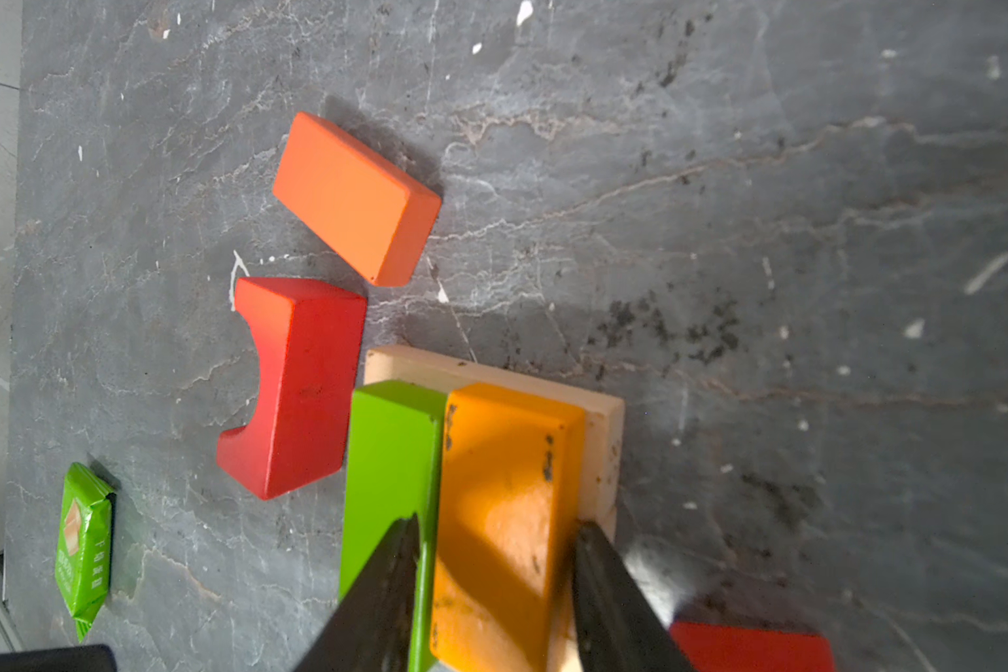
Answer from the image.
Query: Which half of the frame is the worse place to drop a tool that must not touch the red block at (750,648), right or left? Answer in JSON.
Result: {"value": "right"}
Query: If a crop box centered on the red block at (750,648) were slid until it was centered on the orange bar, would it slide right or left? Answer in JSON.
Result: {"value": "left"}
Query: To shift a zoomed-in viewing window from the red-orange block at (356,199) over to the orange bar, would the window move right or left? Answer in JSON.
Result: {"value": "right"}
Query: Someone says the orange bar is nearer to the camera than the red-orange block at (356,199). Are they right? Answer in JSON.
Result: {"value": "yes"}
